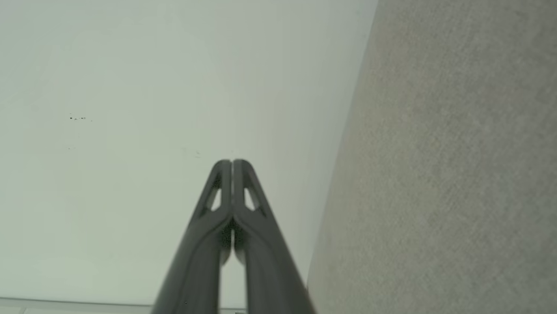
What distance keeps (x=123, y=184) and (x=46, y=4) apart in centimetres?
34.9

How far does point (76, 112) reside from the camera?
530 millimetres

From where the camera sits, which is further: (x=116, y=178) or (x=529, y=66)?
(x=116, y=178)

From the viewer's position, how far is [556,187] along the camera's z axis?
0.498 ft

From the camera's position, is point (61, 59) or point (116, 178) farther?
point (116, 178)

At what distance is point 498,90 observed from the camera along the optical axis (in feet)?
0.590

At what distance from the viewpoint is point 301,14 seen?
0.512 meters

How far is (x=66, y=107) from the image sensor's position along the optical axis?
1.718 feet

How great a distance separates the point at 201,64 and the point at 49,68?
26.7 centimetres

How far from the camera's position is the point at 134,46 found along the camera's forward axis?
502mm

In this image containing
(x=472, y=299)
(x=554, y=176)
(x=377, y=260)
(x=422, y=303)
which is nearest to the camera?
(x=554, y=176)

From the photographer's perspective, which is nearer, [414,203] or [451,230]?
[451,230]

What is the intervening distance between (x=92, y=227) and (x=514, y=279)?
726 millimetres

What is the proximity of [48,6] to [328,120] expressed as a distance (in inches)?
20.40

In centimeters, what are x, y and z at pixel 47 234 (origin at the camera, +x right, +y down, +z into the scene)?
(-52.3, 17.9, 65.0)

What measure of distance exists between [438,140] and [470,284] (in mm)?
89

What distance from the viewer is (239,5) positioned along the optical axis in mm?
493

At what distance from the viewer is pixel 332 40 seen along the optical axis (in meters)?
0.540

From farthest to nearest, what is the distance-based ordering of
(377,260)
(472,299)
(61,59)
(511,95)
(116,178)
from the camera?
(116,178) > (61,59) > (377,260) > (472,299) > (511,95)

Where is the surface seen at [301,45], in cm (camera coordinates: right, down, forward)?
(3.7, -18.5, 53.7)

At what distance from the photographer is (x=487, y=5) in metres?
0.185

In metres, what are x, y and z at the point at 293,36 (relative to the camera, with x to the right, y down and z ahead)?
(0.024, -0.198, 0.525)

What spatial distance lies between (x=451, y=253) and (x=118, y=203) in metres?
0.614
